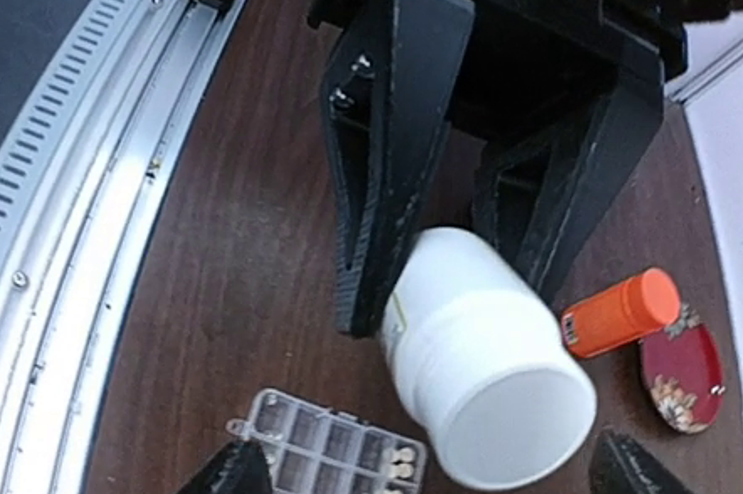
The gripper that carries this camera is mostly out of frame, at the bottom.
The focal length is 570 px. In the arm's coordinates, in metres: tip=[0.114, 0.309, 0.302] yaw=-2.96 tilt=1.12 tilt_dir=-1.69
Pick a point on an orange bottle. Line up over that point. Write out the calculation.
Orange bottle: pixel (636, 308)
Spot straight below the gripper: (431, 470)
Gap right in the picture ~ 0.319 m
Gap up in the picture ~ 0.152 m
Picture right, in the arm's axes = (cos(yaw), sin(yaw)) = (cos(-2.96), sin(-2.96)) = (-0.984, -0.181)
Picture up, in the arm's axes = (-sin(yaw), cos(yaw)) = (0.181, -0.984)
Move = gap right * picture right + gap up * picture up = 0.319 * (-0.984, -0.181) + 0.152 * (0.181, -0.984) = (-0.286, -0.207) m
Target = tip + move = (0.114, 0.309) + (-0.286, -0.207) = (-0.172, 0.102) m
Length of the move = sqrt((-0.286)**2 + (-0.207)**2) = 0.353 m
Lined up before the move (within 0.02 m)? 0.353 >= 0.02, so no
